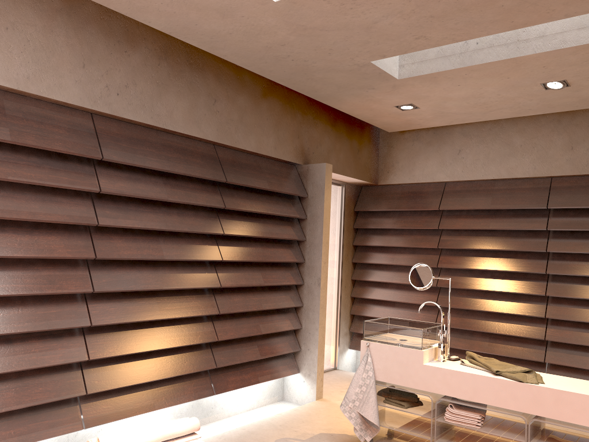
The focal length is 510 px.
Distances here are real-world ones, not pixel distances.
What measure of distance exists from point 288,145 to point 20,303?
2.45 metres

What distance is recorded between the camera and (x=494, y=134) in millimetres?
4844

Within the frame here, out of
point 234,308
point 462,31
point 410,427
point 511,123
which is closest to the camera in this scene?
point 462,31

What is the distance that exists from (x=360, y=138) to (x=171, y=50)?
2446 millimetres

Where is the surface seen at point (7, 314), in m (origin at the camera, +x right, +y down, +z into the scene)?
(-1.44, 0.47, 2.56)

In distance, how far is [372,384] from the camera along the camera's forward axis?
314 centimetres

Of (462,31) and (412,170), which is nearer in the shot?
(462,31)

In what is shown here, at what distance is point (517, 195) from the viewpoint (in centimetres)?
466

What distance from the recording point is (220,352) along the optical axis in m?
3.70

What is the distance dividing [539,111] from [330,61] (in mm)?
2038

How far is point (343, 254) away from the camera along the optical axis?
18.1 ft

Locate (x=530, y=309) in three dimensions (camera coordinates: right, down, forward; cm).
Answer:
(208, 78, 449)

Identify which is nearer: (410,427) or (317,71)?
(410,427)

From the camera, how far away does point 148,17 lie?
2.85m

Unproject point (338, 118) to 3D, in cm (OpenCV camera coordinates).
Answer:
(43, -100, 497)

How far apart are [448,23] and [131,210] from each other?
2.12 m

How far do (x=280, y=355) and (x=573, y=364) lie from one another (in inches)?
96.0

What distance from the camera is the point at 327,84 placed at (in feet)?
12.6

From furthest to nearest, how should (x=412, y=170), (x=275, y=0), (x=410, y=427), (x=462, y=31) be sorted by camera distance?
(x=412, y=170), (x=410, y=427), (x=462, y=31), (x=275, y=0)

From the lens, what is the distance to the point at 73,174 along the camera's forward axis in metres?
2.83

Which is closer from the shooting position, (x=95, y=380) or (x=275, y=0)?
(x=275, y=0)

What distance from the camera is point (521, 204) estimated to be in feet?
15.0

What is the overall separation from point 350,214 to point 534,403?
3215 millimetres
